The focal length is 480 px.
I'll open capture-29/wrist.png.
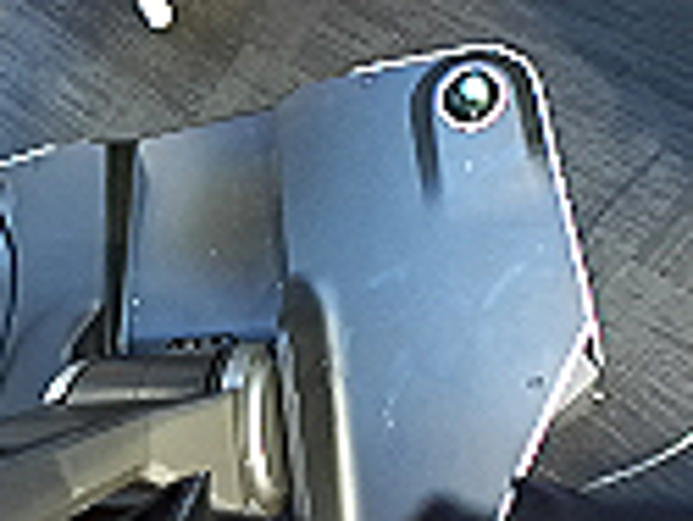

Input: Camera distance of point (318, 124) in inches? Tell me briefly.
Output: The photo places point (318, 124) at a depth of 18.2in.
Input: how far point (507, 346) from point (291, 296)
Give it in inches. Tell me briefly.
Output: Measured in 3D, the distance from point (507, 346) to point (291, 296) is 7.1in.
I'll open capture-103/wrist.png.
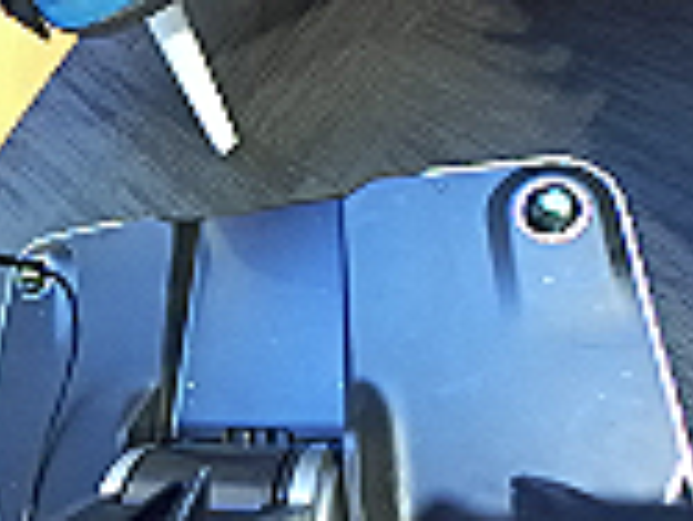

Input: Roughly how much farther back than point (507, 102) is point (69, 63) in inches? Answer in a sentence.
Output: Taking point (507, 102) as the reference, point (69, 63) is farther away by 7.9in.
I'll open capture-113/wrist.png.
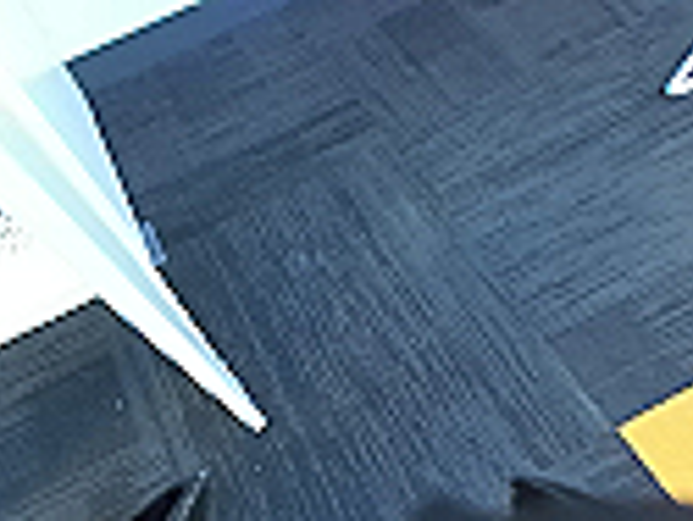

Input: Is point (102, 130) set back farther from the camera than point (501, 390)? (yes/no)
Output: Yes.
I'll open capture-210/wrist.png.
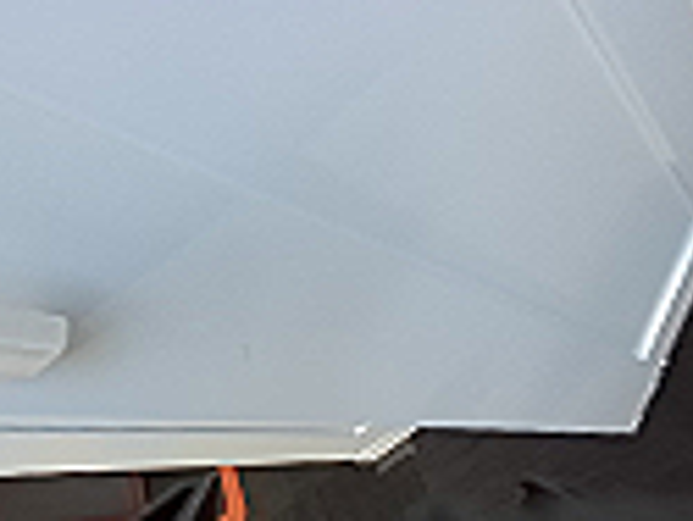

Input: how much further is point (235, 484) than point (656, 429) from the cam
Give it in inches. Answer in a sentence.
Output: The camera's distance to point (235, 484) is greater than its distance to point (656, 429) by 21.0in.
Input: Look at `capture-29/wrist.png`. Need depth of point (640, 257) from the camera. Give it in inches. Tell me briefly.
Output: Point (640, 257) appears at a camera distance of 25.1in.
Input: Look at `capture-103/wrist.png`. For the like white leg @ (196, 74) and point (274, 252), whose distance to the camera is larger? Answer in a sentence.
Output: Looking at the like white leg @ (196, 74) and point (274, 252), the one further back is the like white leg @ (196, 74).
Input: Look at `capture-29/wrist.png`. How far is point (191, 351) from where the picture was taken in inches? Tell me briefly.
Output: The camera's distance to point (191, 351) comes out to 15.0in.
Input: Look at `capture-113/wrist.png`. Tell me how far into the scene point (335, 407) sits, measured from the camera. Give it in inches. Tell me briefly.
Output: The z-distance from the camera to point (335, 407) is 30.4in.
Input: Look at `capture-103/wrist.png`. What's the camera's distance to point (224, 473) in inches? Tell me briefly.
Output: The distance between the lens and point (224, 473) is 13.8in.
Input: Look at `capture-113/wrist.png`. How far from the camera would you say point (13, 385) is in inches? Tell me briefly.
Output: The photo places point (13, 385) at a depth of 31.2in.
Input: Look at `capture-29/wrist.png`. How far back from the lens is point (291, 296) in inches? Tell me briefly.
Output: The camera sees point (291, 296) at a depth of 16.8in.
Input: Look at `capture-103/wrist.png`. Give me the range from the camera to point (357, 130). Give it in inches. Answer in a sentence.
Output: Relative to the camera, point (357, 130) sits at a depth of 31.7in.
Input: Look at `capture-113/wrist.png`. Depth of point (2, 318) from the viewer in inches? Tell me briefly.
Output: The depth of point (2, 318) is 31.1in.
